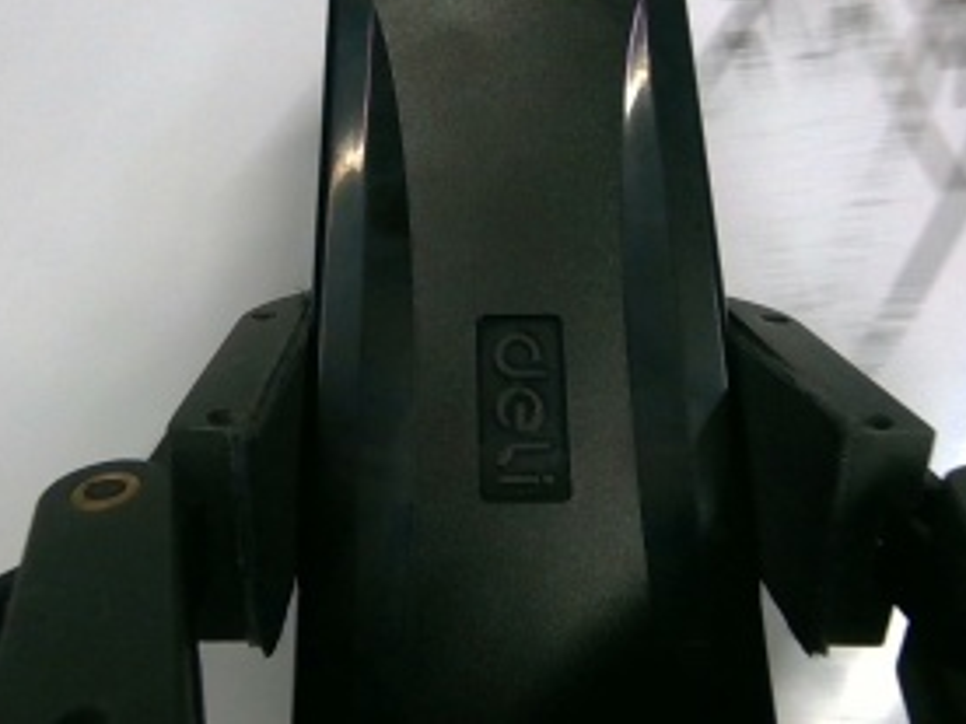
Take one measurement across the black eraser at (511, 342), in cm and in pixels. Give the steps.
Actual span: about 4.3 cm
Edge pixels: (316, 342), (722, 342)
Apparent span = 722 - 316 = 406 px
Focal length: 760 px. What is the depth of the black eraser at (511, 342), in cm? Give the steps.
Distance = focal length * actual span / apparent span = 760 * 4.3 / 406 = 8.0 cm
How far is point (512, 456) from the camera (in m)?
0.08
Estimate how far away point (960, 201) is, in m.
0.12
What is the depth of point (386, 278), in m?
0.08
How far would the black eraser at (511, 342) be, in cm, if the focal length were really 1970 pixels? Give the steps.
Distance = focal length * actual span / apparent span = 1970 * 4.3 / 406 = 20.9 cm
